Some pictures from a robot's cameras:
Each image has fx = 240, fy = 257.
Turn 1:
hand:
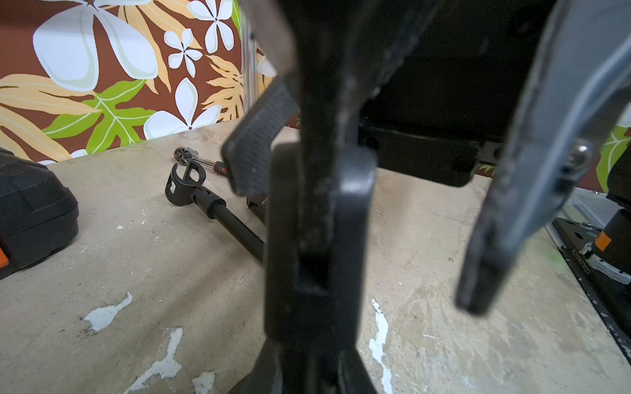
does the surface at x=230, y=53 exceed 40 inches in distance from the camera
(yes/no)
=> No
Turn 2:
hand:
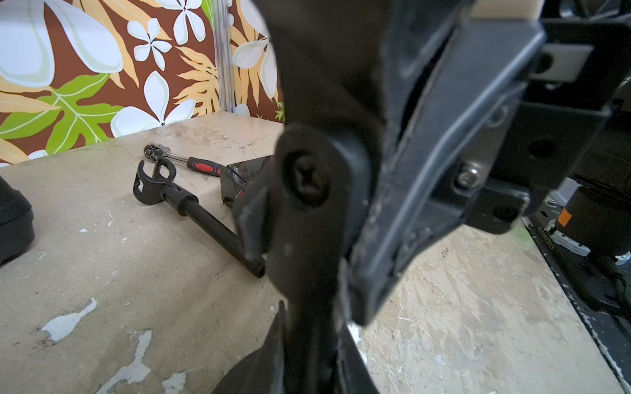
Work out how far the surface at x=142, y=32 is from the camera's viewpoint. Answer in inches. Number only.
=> 19.3
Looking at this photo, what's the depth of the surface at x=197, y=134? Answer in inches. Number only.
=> 20.3
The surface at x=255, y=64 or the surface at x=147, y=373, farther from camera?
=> surface at x=255, y=64
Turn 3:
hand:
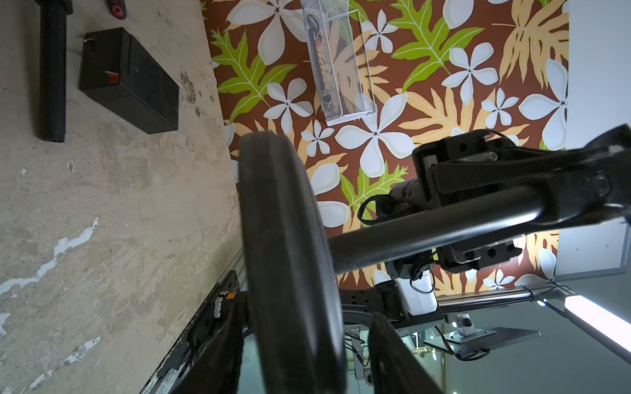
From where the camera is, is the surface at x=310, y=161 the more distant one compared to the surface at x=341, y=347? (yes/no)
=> Yes
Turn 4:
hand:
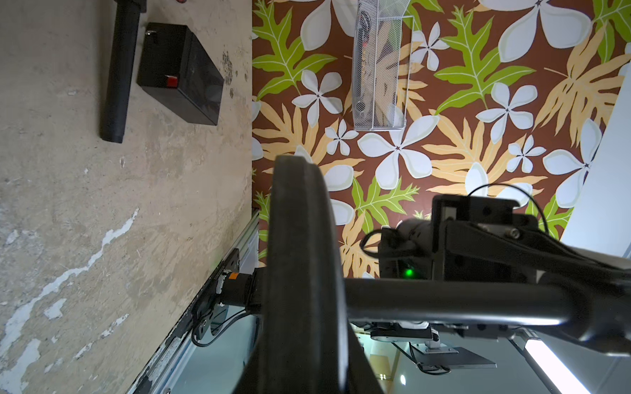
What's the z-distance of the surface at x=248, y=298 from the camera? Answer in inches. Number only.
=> 18.8
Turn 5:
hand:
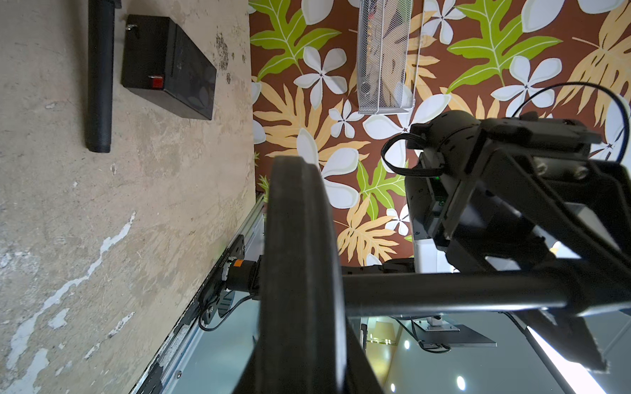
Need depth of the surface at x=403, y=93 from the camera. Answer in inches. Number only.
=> 24.6
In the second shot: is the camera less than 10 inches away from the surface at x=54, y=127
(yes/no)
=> No
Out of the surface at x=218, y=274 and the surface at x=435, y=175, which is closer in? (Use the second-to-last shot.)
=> surface at x=218, y=274
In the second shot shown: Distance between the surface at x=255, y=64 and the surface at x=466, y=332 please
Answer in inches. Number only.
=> 29.1
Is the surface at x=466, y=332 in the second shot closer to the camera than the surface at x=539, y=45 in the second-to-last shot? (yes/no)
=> Yes
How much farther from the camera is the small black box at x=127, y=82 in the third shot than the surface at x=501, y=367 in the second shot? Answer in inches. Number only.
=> 2.7
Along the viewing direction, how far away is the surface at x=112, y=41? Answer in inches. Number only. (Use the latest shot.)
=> 7.6
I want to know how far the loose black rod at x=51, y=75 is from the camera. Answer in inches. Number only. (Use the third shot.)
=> 7.9
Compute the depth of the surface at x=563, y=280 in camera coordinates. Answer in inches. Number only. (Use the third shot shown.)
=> 32.9
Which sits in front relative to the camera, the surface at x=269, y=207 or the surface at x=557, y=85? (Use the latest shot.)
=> surface at x=269, y=207
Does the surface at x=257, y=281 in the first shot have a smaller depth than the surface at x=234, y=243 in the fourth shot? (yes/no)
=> Yes
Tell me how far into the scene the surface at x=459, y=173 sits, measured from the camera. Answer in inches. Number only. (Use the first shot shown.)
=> 3.9
